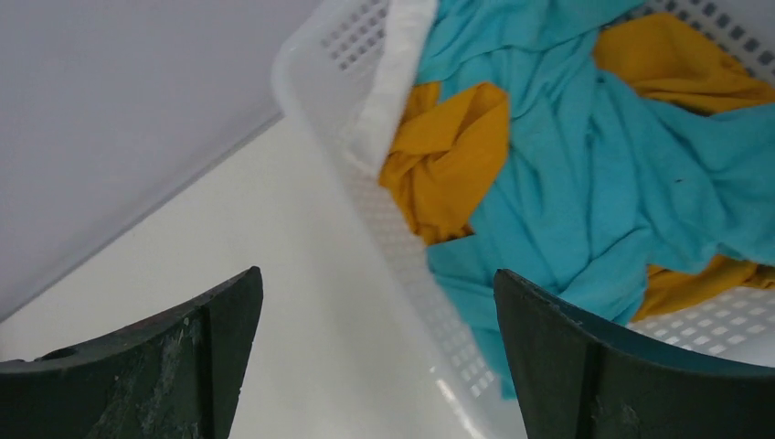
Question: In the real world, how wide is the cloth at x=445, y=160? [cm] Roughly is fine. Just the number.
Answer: 8

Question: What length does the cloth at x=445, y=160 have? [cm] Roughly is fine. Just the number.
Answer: 11

